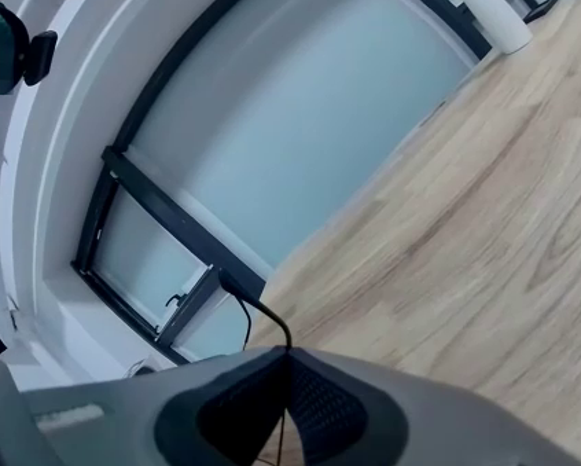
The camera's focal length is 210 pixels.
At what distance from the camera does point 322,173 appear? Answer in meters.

0.962 meters

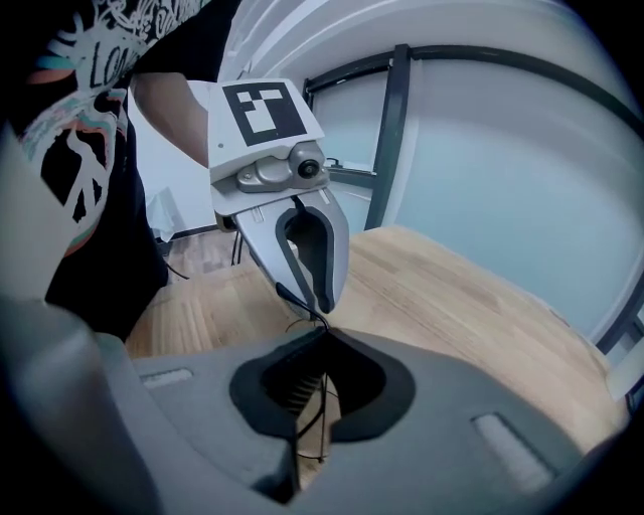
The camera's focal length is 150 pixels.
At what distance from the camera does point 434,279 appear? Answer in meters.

0.263 meters

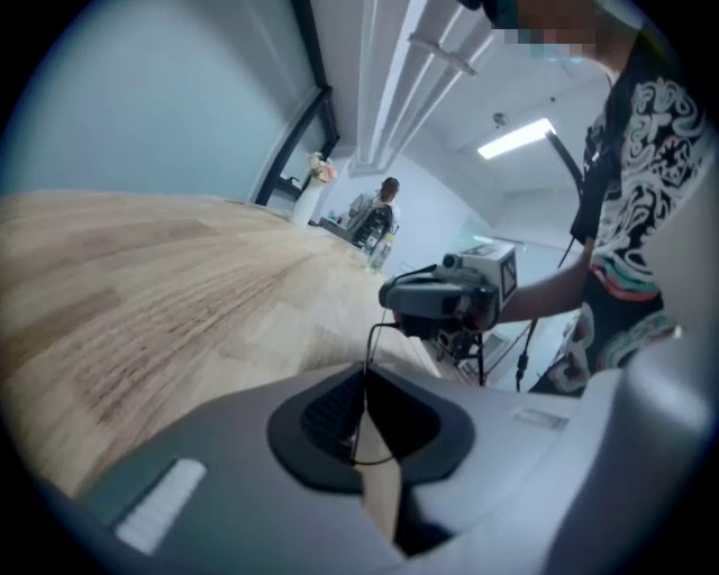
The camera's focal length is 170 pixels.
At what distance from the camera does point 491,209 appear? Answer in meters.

3.422 meters

